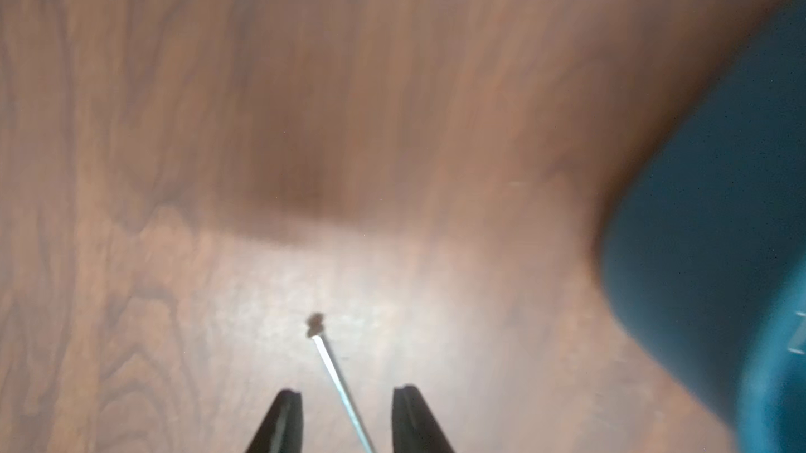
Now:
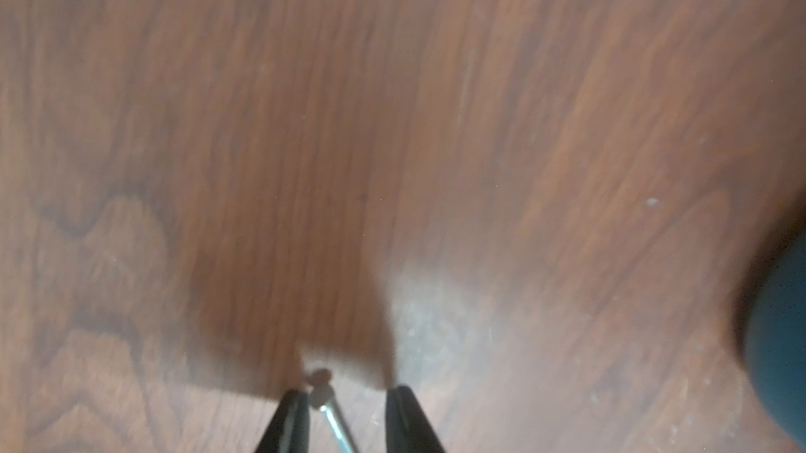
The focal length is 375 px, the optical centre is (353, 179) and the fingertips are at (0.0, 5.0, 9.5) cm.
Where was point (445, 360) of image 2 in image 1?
[388, 309]
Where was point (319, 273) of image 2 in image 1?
[293, 248]
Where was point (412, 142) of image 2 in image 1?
[345, 157]
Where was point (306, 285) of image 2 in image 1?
[285, 256]
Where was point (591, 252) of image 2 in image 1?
[479, 223]
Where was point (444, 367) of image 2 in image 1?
[389, 314]
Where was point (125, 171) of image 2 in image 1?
[165, 188]
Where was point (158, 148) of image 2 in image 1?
[185, 172]
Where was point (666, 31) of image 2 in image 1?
[498, 75]
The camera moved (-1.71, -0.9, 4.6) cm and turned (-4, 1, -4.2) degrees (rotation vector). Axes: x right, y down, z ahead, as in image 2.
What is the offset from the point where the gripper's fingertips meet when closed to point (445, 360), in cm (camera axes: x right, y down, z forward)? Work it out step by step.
Same point in image 1: (388, 309)
Lens distortion: small
Corrected for the turn = (388, 309) rotated by (4, -1, 4.2) degrees = (372, 282)
Disparity in y = 282 − 360 = -78 px
Pixels from centre = 282 − 179 = 103 px
Depth = (focal length × move down − pixels from centre × move ahead) ÷ disparity = (375 × (-0.9) − 103 × 4.6) ÷ (-78) = (-337.5 − 473.8) ÷ (-78) = -811.3 ÷ (-78) = 10.4 cm
Right of the camera ≈ 2.5 cm
Down from the camera ≈ 4.7 cm
From the fingertips = (right, down, depth) − fingertips = (2.5, 4.7, 10.4) − (0.0, 5.0, 9.5) = (2.5, -0.3, 0.9) cm
Between the fingers? maybe
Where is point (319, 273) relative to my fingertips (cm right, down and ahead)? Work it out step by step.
Same point in image 1: (293, 248)
Lens distortion: small
Corrected for the turn = (293, 248) rotated by (4, -1, 4.2) degrees = (283, 217)
Disparity in y = 217 − 273 = -56 px
Pixels from centre = 217 − 179 = 38 px
Depth = (focal length × move down − pixels from centre × move ahead) ÷ disparity = (375 × (-0.9) − 38 × 4.6) ÷ (-56) = (-337.5 − 174.8) ÷ (-56) = -512.3 ÷ (-56) = 9.1 cm
Right of the camera = (x − centre x) × depth ÷ focal length = (319 − 353) × 9.1 ÷ 375 = -0.8 cm
Down from the camera = (y − centre y) × depth ÷ focal length = (273 − 179) × 9.1 ÷ 375 = 2.3 cm
From the fingertips = (right, down, depth) − fingertips = (-0.8, 2.3, 9.1) − (0.0, 5.0, 9.5) = (-0.8, -2.7, -0.4) cm
Between the fingers? no
